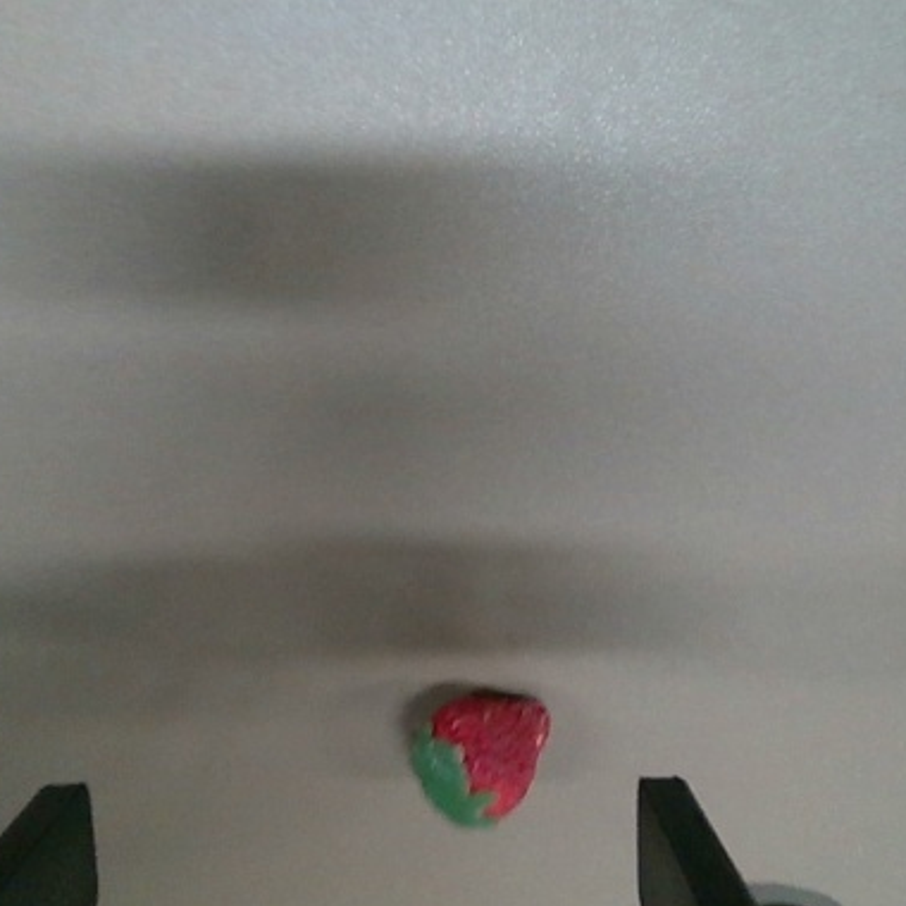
How wide is the strawberry located at column 478, row 752 from the gripper's point of view?

About 32 mm across.

